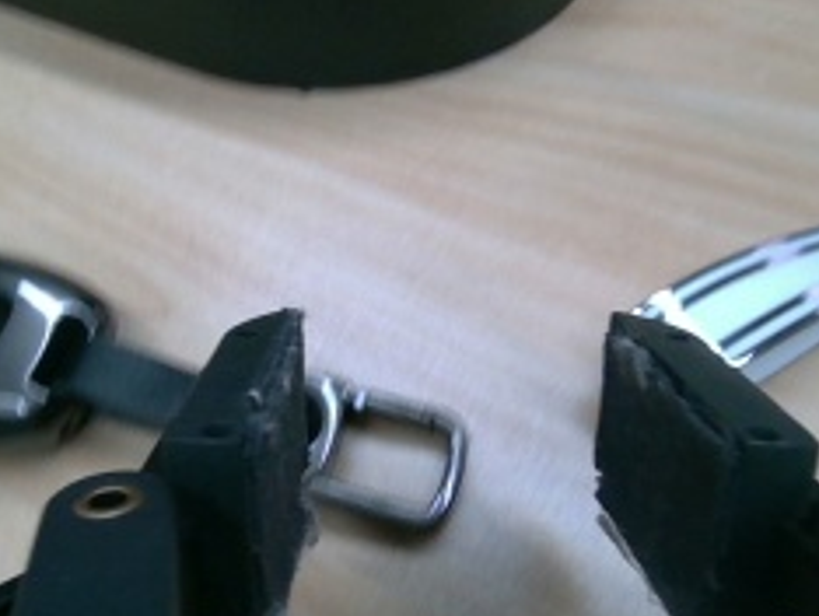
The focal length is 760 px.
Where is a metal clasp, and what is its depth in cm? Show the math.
Pixel: (344, 404)
Edge pixels: (360, 511), (393, 397)
Span in pixels = sqrt((393 - 360)^2 + (511 - 397)^2) = 119 px
Actual span ≈ 2.1 cm
Depth = focal length * actual span / span in pixels = 760 * 2.1 / 119 = 13.4 cm
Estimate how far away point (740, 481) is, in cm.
7.0
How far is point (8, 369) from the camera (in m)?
0.13
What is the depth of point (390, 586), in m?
0.12
